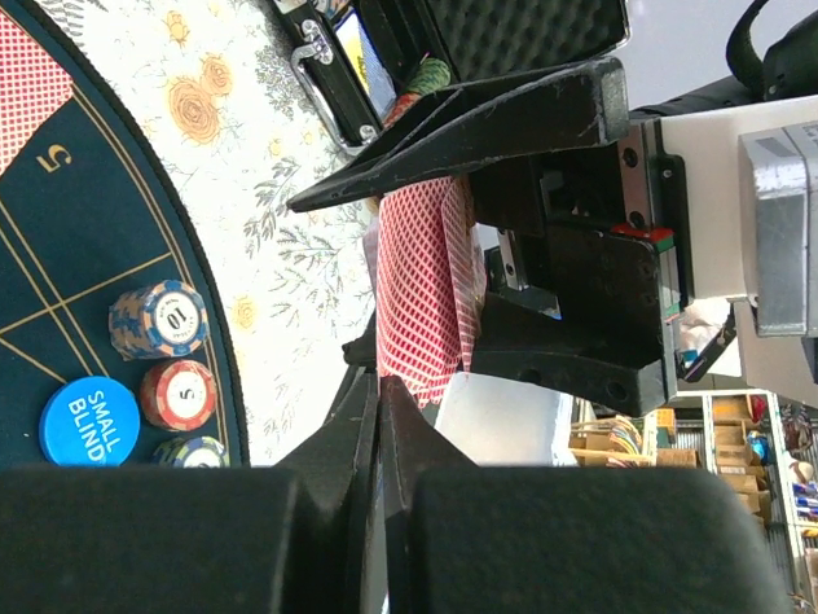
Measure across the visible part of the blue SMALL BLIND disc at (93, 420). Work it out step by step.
Physical size ≈ 4.8 cm
Edge pixels: (40, 420), (140, 420)
Size in pixels = 140 - 40 = 100 px
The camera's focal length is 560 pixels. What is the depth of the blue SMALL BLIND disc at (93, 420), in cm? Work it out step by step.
Distance = focal length × physical size / size in pixels = 560 × 4.8 / 100 = 26.9 cm
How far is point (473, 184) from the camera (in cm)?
24.0
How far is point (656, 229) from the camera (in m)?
0.17
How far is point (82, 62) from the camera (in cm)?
30.3
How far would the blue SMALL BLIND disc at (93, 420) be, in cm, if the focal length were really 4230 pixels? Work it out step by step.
Distance = focal length × physical size / size in pixels = 4230 × 4.8 / 100 = 203.0 cm
